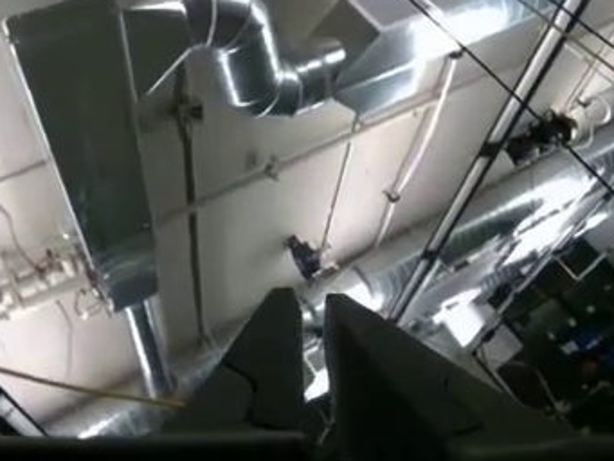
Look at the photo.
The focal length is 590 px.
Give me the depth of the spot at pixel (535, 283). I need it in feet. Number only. 18.1
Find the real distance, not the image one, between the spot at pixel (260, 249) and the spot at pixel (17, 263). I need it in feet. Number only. 5.3
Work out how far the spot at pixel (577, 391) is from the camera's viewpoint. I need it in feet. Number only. 15.8
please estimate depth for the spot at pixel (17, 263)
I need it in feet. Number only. 8.8
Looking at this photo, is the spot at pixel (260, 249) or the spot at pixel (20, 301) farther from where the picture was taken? spot at pixel (260, 249)
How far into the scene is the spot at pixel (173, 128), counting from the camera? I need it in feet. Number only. 8.8
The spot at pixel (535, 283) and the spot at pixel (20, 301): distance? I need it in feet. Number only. 14.6
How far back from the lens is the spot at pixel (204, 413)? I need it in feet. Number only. 0.2
